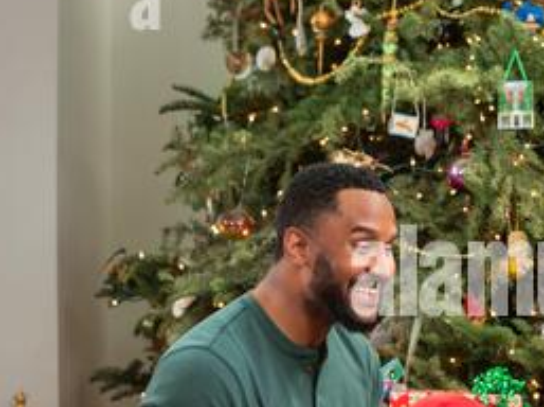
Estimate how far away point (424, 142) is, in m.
4.668
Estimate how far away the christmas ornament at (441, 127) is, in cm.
466.6
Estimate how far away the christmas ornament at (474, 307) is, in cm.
443.8
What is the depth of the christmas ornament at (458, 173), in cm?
451.6
